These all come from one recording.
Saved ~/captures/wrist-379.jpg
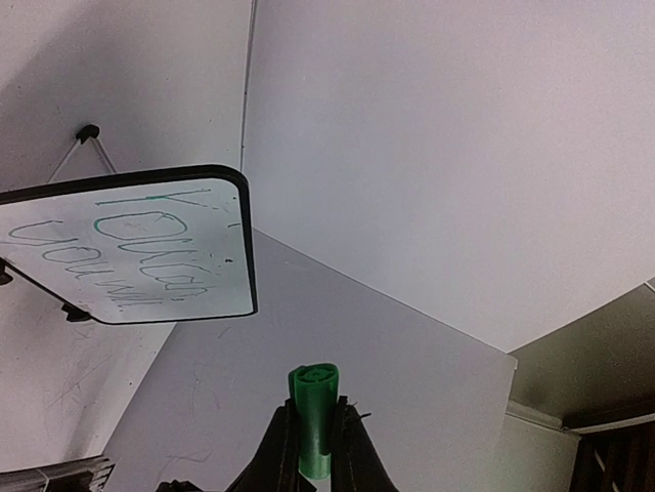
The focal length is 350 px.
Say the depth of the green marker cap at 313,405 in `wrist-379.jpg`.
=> The distance between the lens and the green marker cap at 313,405 in `wrist-379.jpg` is 8.5 centimeters.
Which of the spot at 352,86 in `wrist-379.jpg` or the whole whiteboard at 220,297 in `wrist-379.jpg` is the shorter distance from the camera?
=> Between the spot at 352,86 in `wrist-379.jpg` and the whole whiteboard at 220,297 in `wrist-379.jpg`, the one that comes first in depth is the whole whiteboard at 220,297 in `wrist-379.jpg`.
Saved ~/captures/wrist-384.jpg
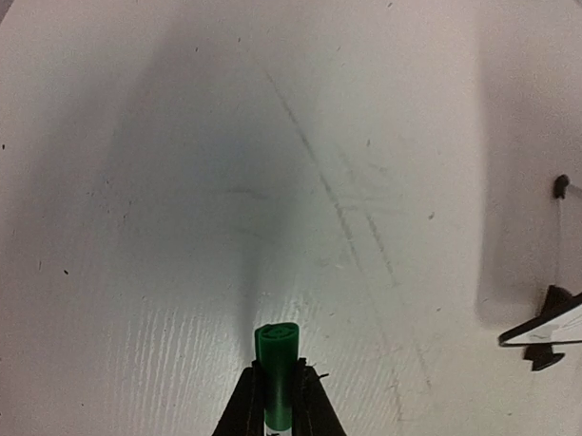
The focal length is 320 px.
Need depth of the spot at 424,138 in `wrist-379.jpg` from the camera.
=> From the lens, the spot at 424,138 in `wrist-379.jpg` is about 54.0 centimeters away.
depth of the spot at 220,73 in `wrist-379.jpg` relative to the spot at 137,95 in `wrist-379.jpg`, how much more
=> The additional distance from the camera to the spot at 220,73 in `wrist-379.jpg`, beyond the spot at 137,95 in `wrist-379.jpg`, is 14.1 centimeters.
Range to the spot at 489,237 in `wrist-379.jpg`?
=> The camera sees the spot at 489,237 in `wrist-379.jpg` at a depth of 64.1 centimeters.
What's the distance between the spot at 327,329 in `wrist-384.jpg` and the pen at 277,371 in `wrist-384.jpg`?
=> The estimated distance from the pen at 277,371 in `wrist-384.jpg` to the spot at 327,329 in `wrist-384.jpg` is 10.5 centimeters.
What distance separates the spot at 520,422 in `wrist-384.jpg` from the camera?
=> The camera sees the spot at 520,422 in `wrist-384.jpg` at a depth of 22.5 centimeters.
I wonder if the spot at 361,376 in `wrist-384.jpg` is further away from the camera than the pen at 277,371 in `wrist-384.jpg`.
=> Yes.
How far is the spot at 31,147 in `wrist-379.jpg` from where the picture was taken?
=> In camera coordinates, the spot at 31,147 in `wrist-379.jpg` has a depth of 20.8 centimeters.
